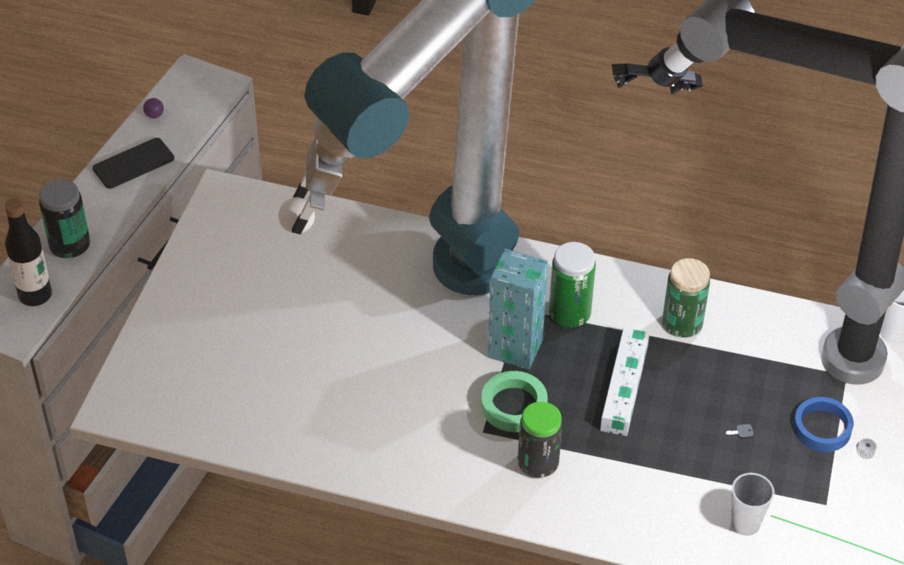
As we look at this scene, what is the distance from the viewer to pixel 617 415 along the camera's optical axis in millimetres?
3097

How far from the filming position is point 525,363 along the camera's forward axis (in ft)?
10.485

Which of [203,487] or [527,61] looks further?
[527,61]

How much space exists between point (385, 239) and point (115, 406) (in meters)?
0.579

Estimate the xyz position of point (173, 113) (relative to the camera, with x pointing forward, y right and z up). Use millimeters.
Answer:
(3696, -542, 329)

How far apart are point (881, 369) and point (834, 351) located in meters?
0.082

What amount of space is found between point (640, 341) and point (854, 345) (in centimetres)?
35.3

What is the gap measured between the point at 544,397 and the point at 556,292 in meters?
0.189

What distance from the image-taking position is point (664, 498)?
119.55 inches

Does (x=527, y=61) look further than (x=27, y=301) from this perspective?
Yes

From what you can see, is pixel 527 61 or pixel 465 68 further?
pixel 527 61

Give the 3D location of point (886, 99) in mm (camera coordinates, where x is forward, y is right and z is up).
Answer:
(2749, 629, 265)

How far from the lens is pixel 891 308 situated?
125.28 inches

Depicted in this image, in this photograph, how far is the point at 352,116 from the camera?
2728 mm

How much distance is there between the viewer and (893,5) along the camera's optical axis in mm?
4925

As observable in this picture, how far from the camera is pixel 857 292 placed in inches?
119.78

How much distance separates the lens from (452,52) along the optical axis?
4793 millimetres

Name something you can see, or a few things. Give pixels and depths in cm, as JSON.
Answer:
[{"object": "jar", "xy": [572, 284], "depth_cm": 317.7}, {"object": "cup", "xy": [750, 502], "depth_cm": 300.0}]
